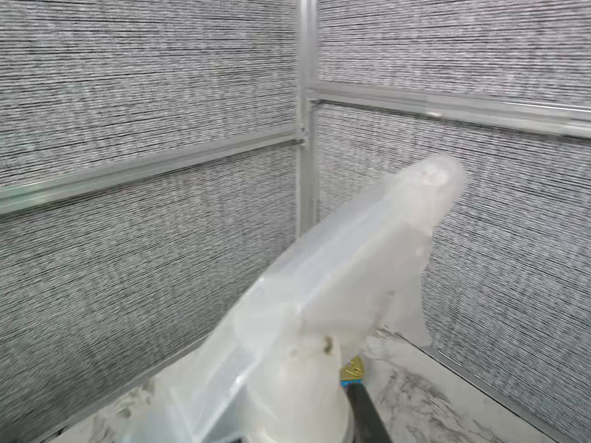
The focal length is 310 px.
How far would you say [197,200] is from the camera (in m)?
0.62

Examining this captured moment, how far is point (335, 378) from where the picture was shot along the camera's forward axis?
0.219 feet

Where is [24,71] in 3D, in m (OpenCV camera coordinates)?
(-0.354, -0.182, 0.407)

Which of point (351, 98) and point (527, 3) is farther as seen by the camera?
point (351, 98)

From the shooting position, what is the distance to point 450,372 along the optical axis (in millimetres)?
592

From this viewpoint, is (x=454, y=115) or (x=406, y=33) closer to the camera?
(x=454, y=115)

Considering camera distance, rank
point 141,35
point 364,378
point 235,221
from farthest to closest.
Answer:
1. point 235,221
2. point 364,378
3. point 141,35

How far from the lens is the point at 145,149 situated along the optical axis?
52.7cm

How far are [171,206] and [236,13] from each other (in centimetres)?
34.7

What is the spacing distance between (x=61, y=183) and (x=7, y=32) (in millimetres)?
183

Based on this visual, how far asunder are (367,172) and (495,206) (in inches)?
10.11

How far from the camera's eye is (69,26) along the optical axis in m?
0.42

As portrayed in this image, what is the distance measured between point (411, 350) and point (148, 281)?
1.836 feet

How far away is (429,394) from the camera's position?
55.7 cm

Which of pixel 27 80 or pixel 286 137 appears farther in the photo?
pixel 286 137

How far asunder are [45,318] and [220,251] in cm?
32.4

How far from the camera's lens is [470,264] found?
0.56m

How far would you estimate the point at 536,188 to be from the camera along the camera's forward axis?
45.2 cm

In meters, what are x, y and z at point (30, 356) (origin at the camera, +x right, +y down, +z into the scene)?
(-0.451, 0.215, 0.515)

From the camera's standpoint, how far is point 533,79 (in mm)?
415

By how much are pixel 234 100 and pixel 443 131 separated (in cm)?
38.8

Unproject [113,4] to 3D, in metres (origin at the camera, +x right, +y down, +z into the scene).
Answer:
(-0.258, -0.285, 0.444)

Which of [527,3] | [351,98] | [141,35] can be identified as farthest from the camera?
[351,98]
